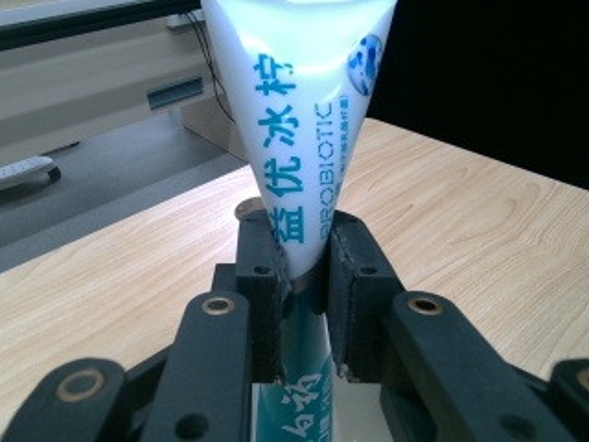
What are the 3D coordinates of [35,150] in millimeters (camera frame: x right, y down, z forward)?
(-775, -213, 1118)

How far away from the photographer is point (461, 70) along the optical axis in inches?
31.02

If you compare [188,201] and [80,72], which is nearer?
[188,201]

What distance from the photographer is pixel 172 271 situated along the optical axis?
13.17 inches

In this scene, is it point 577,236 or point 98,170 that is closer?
point 577,236

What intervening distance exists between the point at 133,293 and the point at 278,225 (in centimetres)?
26.5

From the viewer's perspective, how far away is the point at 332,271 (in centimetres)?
9.3

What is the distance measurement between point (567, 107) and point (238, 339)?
2.573 feet

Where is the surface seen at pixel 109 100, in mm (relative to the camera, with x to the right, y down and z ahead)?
(-585, -381, 1203)

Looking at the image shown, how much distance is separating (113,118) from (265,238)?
1.33 meters

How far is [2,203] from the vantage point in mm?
1464

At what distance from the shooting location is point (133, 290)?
0.32m

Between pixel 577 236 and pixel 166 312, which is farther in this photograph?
pixel 577 236

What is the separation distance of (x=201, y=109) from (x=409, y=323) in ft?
6.05

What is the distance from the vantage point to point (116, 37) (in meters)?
1.14

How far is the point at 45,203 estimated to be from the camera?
1458 millimetres

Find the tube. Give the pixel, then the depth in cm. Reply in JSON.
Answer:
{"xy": [308, 111], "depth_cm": 7.8}

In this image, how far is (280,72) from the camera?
75 millimetres
